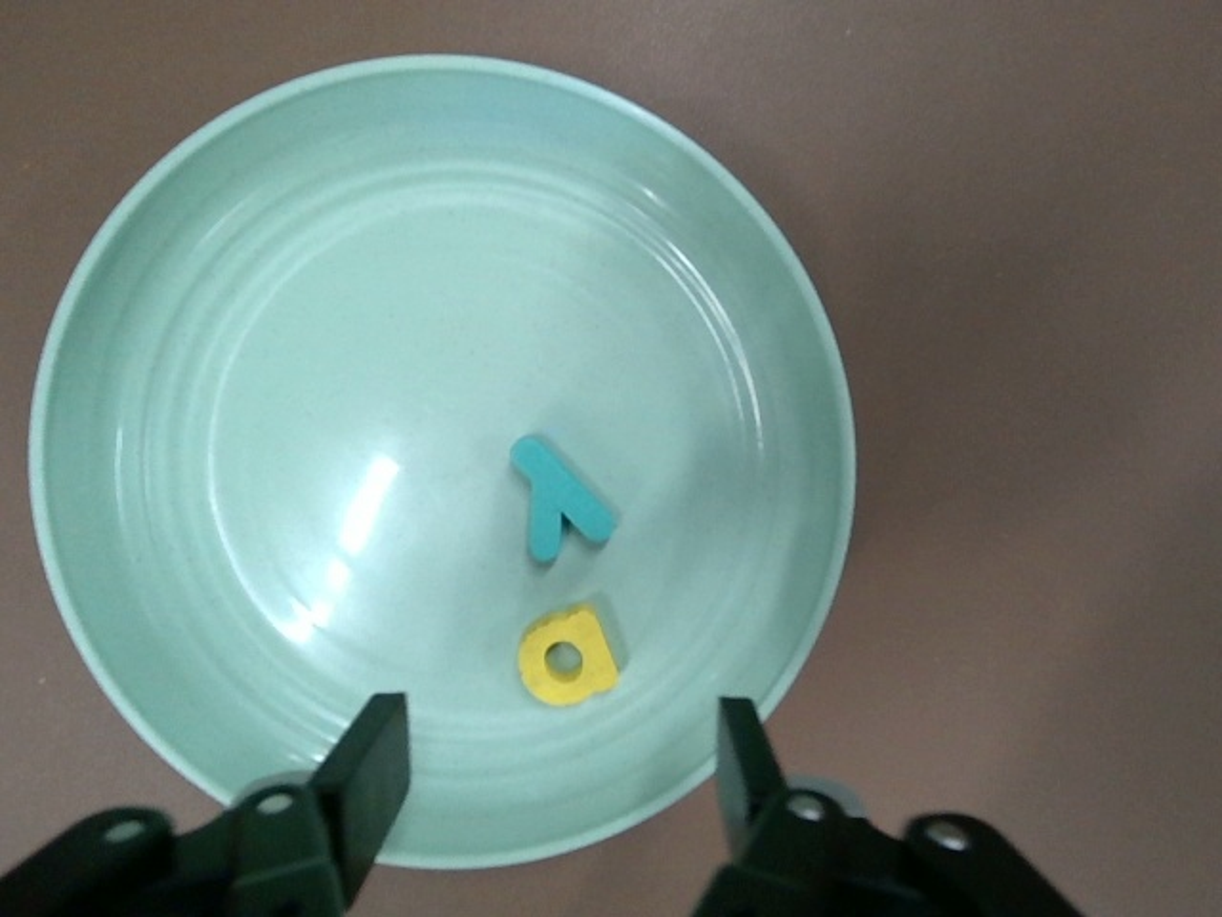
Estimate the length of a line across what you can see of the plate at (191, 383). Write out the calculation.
Physical size ~ 19.7 cm
Edges: (58, 312), (830, 603)
Size in the image = sqrt((830 - 58)**2 + (603 - 312)**2) = 825 px
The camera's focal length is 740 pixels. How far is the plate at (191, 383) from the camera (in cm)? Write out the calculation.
Distance = focal length * physical size / size in the image = 740 * 19.7 / 825 = 17.7 cm
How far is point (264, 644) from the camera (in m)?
0.197
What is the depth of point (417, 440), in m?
0.198
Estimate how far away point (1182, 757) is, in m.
0.220
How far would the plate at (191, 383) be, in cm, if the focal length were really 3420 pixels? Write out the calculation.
Distance = focal length * physical size / size in the image = 3420 * 19.7 / 825 = 81.7 cm
